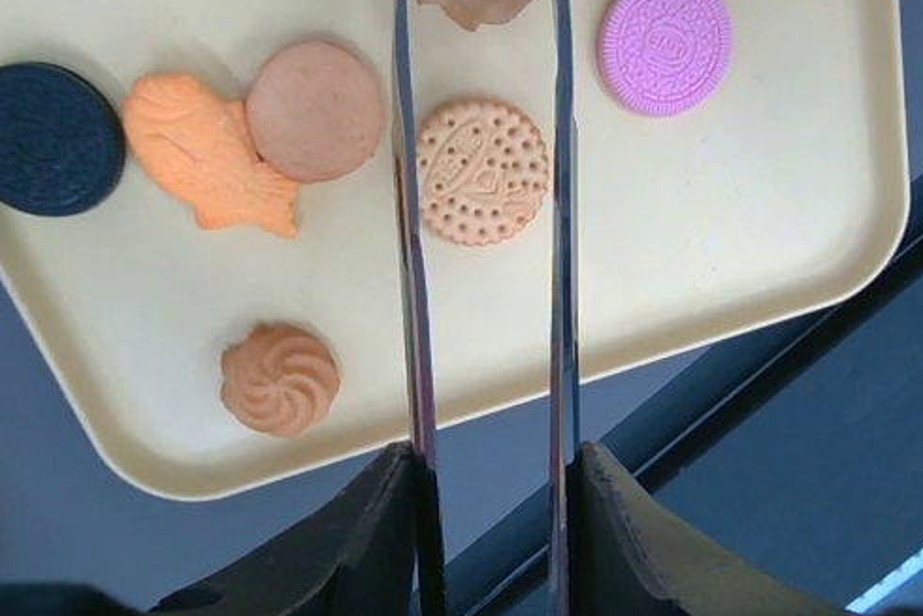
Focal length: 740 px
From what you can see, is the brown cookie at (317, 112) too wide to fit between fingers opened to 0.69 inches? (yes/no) Yes
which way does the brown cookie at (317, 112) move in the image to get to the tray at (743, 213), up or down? Down
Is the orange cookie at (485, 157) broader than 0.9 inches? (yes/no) Yes
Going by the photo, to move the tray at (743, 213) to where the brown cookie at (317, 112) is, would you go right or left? Left
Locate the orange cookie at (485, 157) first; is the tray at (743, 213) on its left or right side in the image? Right
